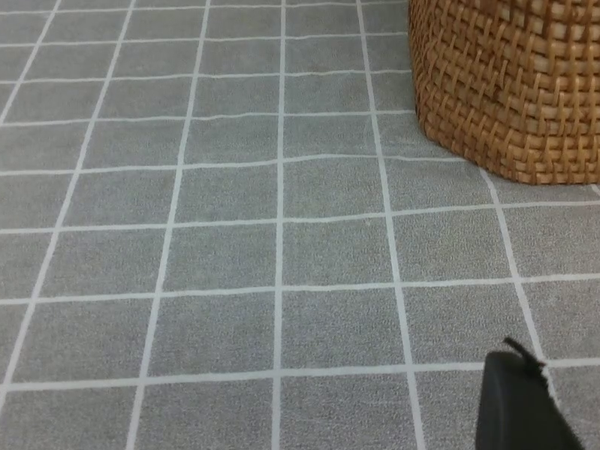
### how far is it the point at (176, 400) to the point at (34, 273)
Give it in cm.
9.4 cm

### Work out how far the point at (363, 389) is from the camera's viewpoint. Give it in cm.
24.5 cm

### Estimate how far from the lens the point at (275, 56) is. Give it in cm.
41.1 cm

